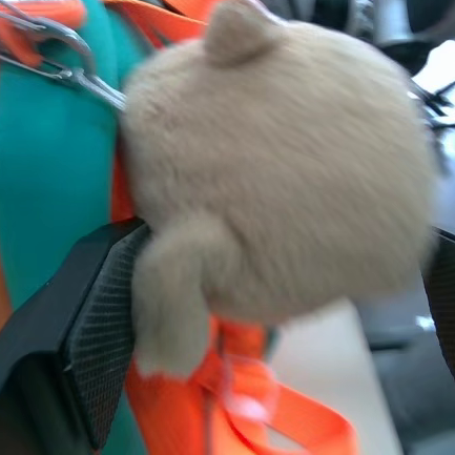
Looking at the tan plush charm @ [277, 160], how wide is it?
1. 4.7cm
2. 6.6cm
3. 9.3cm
2

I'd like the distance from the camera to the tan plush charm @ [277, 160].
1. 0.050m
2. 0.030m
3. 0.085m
3

